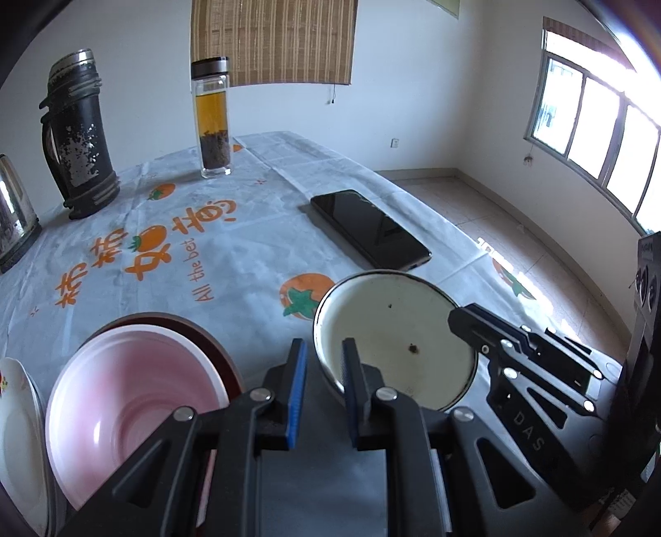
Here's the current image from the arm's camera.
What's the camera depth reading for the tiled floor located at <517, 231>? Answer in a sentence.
The range from the camera to the tiled floor located at <517, 231> is 2.089 m.
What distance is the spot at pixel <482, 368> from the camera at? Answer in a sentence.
In this image, the depth of the spot at pixel <482, 368> is roughly 0.179 m.
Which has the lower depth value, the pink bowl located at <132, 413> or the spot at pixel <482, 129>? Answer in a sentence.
Of the pink bowl located at <132, 413> and the spot at pixel <482, 129>, the one in front from the camera's view is the pink bowl located at <132, 413>.
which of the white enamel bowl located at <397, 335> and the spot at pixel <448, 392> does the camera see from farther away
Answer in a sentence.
In terms of distance to the camera, between the white enamel bowl located at <397, 335> and the spot at pixel <448, 392> the larger belongs to the white enamel bowl located at <397, 335>.
